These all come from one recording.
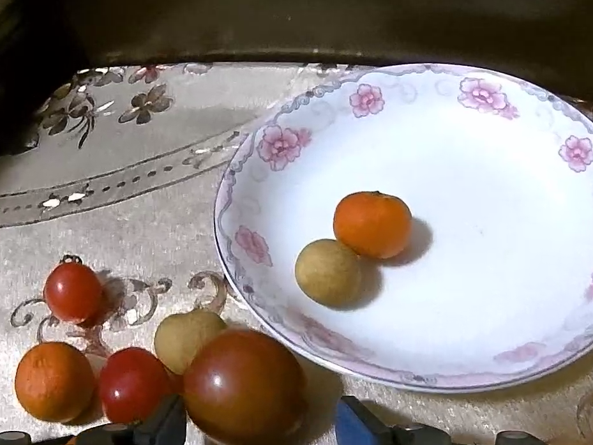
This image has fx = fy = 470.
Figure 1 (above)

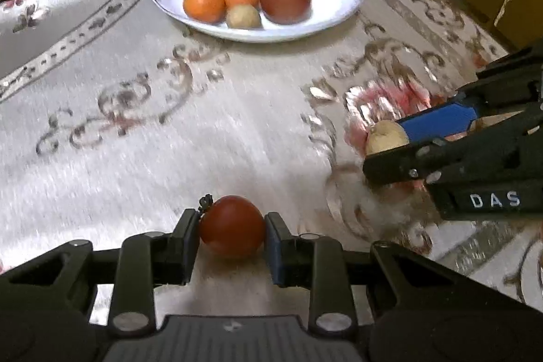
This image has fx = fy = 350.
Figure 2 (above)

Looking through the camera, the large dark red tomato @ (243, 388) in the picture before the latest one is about 5.5 inches away.
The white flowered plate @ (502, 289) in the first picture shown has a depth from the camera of 6.6 inches.
